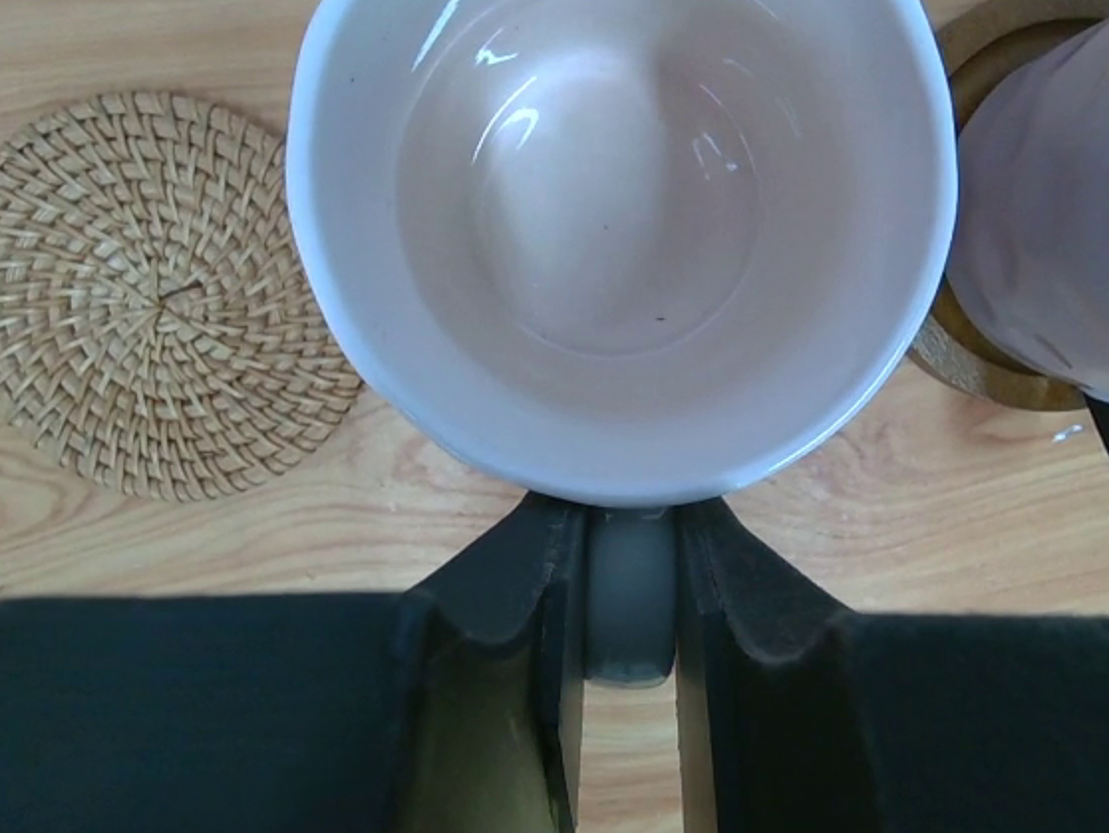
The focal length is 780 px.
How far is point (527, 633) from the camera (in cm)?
6.3
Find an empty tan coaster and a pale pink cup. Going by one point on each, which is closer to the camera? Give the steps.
Empty tan coaster: at (159, 287), depth: about 18.8 cm
Pale pink cup: at (627, 189), depth: about 15.1 cm
Depths: 15.1 < 18.8
Answer: pale pink cup
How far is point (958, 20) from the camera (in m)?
0.19
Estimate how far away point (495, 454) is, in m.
0.11
